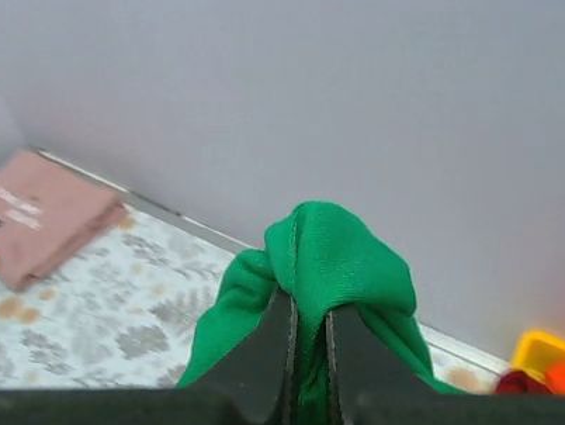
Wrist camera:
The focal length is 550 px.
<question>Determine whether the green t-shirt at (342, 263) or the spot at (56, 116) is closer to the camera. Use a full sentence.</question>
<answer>Depth-wise, of the green t-shirt at (342, 263) and the spot at (56, 116), the nearer is the green t-shirt at (342, 263).</answer>
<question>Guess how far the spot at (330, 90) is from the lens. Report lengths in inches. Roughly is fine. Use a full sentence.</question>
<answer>Along the camera's viewing axis, the spot at (330, 90) is 23 inches out.</answer>
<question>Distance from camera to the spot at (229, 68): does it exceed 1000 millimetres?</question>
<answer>no</answer>
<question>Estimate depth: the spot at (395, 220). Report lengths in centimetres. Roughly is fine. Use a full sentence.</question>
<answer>The spot at (395, 220) sits 65 centimetres from the camera.</answer>
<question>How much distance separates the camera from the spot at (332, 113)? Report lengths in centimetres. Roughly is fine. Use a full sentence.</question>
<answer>The distance from the camera to the spot at (332, 113) is 60 centimetres.</answer>
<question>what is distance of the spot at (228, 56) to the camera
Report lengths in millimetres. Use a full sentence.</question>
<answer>From the lens, the spot at (228, 56) is about 639 millimetres away.</answer>
